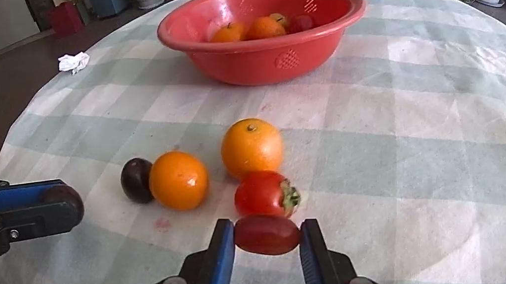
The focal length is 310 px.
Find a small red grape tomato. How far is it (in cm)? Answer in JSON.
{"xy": [267, 235], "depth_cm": 11.8}
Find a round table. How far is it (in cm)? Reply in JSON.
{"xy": [439, 154], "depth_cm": 18.4}
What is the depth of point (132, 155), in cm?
23.0
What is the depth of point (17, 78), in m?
1.915
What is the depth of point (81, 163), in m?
0.233
